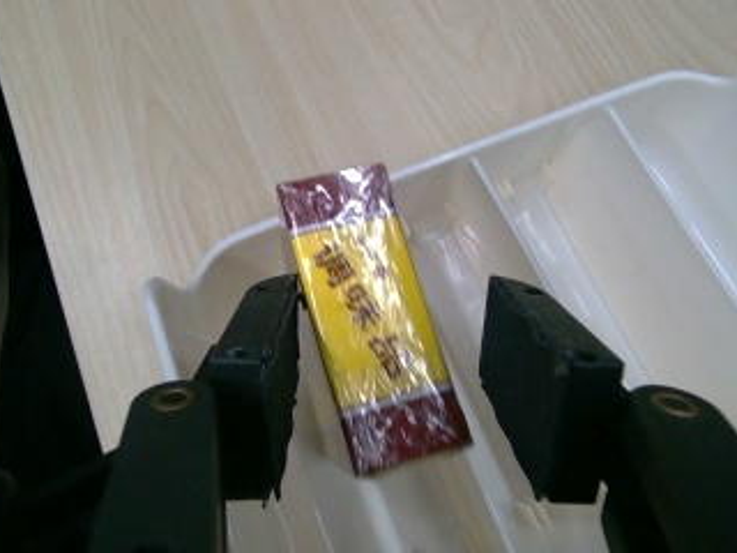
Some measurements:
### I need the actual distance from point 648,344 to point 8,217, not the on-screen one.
Around 15.1 inches.

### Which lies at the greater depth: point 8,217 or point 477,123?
Point 8,217.

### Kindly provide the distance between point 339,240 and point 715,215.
Around 8.3 inches.

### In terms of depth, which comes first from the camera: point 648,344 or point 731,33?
Point 648,344.

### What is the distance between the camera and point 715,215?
Around 9.3 inches.

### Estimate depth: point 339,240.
Around 4.2 inches.

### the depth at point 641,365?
Around 8.8 inches.

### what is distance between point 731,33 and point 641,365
Around 7.6 inches.

